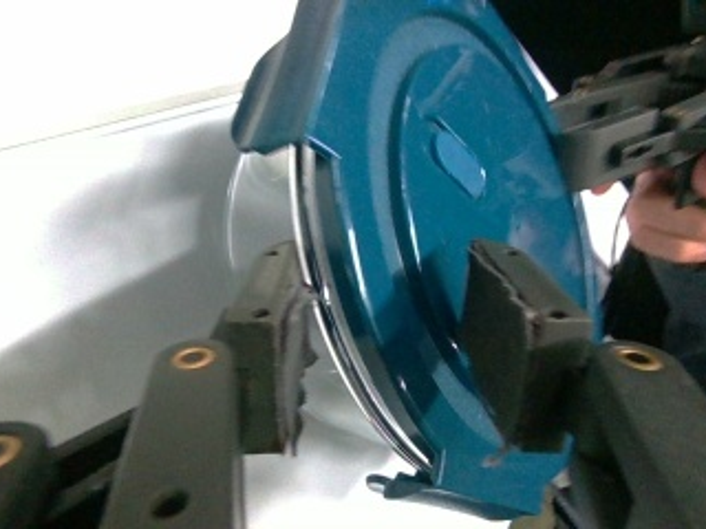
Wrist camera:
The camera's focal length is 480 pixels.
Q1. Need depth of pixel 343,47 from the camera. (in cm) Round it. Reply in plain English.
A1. Roughly 10 cm.

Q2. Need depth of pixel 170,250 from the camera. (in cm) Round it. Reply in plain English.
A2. Roughly 17 cm.

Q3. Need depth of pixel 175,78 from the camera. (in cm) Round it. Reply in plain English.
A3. Roughly 18 cm.

